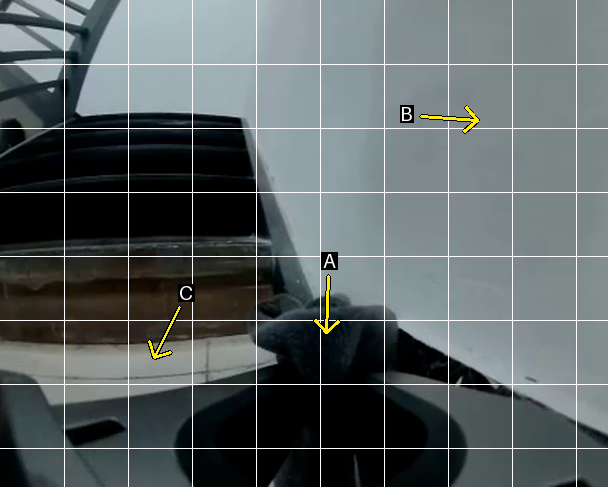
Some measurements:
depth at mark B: 9 cm
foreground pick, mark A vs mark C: Mark A
